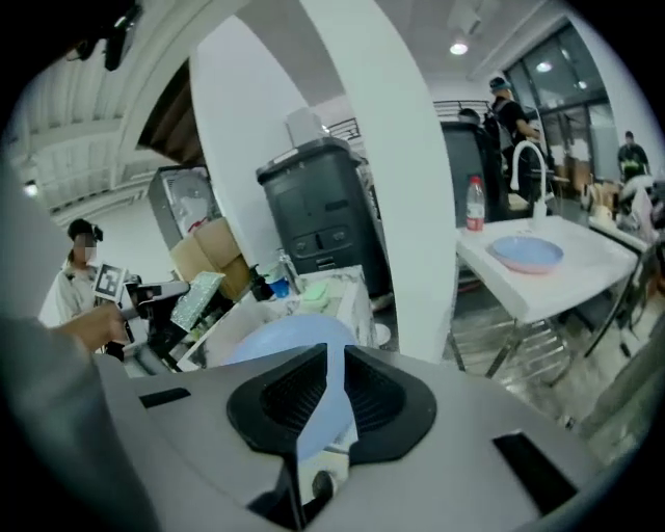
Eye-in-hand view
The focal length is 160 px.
Work out which of pixel (437, 370) and pixel (457, 167) is closer to the camera.
A) pixel (437, 370)
B) pixel (457, 167)
A
From this vantage point, how far off is pixel (197, 272)?
A) 809 millimeters
B) 121 millimeters
C) 429 millimeters
D) 228 millimeters
A
Can you see whether pixel (234, 392) or pixel (461, 180) is farther from the camera?
A) pixel (234, 392)
B) pixel (461, 180)
B
Give the depth of pixel (431, 137) relative to the camera.
A) 91 millimeters
B) 288 millimeters
C) 162 millimeters
D) 52 millimeters
B
What's the distance to pixel (430, 314) from the camera position?
A) 4115 millimeters
B) 1035 millimeters
C) 2064 millimeters
D) 519 millimeters
D
